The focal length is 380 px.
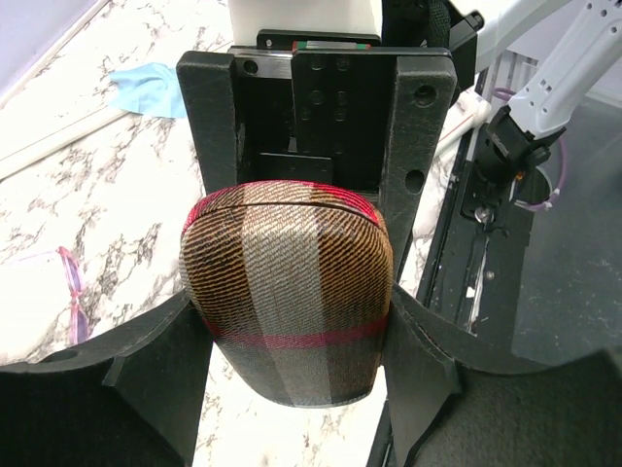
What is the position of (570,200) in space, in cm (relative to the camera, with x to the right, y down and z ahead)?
(42.5, -6.2, 62.7)

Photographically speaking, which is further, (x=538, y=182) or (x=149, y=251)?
(x=538, y=182)

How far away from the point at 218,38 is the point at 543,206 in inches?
25.37

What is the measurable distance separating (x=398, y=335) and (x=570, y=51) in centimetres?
44.8

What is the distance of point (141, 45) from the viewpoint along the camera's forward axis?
67.8 centimetres

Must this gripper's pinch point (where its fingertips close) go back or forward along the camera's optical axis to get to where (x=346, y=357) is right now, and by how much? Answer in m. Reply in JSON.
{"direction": "back", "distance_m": 0.031}

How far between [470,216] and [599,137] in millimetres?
326

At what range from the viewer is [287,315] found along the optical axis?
0.338 feet

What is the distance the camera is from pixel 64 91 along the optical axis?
62.3 cm

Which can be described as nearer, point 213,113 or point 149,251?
point 213,113

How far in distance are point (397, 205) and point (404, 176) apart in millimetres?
12

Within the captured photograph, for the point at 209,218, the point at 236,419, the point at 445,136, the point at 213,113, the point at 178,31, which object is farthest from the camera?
the point at 178,31

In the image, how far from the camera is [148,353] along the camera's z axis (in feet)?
0.27

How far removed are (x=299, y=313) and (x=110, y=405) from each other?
48 millimetres

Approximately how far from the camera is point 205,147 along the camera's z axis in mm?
155

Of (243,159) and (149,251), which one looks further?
(149,251)

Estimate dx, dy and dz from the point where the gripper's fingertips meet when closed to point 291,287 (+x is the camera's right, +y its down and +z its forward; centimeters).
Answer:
(0.1, -0.6, -5.2)

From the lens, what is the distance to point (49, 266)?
0.51 metres

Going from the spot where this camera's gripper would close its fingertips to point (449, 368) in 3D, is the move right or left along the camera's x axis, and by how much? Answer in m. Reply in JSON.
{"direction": "right", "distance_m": 0.031}

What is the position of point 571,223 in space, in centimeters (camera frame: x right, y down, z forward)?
(41.6, -2.4, 60.9)

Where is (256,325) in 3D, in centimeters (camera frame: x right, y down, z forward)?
(-1.6, 2.4, 10.7)

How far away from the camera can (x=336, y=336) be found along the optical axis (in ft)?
0.36

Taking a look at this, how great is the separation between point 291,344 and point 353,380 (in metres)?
0.03

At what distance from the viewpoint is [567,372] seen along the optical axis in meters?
0.04

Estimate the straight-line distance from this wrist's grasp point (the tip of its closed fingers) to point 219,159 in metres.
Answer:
0.06

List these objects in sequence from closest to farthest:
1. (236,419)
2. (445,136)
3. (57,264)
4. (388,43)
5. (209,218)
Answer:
1. (209,218)
2. (388,43)
3. (236,419)
4. (57,264)
5. (445,136)

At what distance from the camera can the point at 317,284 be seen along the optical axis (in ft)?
0.32
